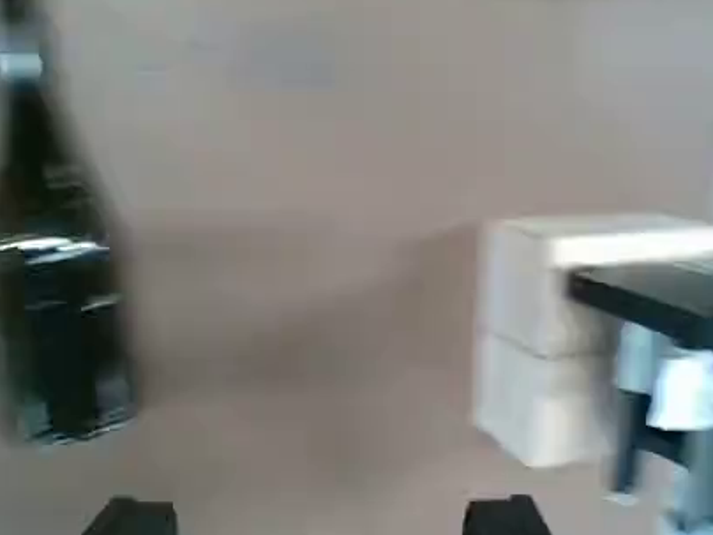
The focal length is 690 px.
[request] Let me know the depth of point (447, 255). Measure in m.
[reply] 0.611 m
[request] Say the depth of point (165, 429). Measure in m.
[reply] 0.545 m
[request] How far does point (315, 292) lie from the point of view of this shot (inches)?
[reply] 22.4 in
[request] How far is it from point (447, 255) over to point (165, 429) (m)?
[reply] 0.282 m
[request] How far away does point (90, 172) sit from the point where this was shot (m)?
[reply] 0.487 m
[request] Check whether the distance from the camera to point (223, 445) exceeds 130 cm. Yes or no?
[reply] no
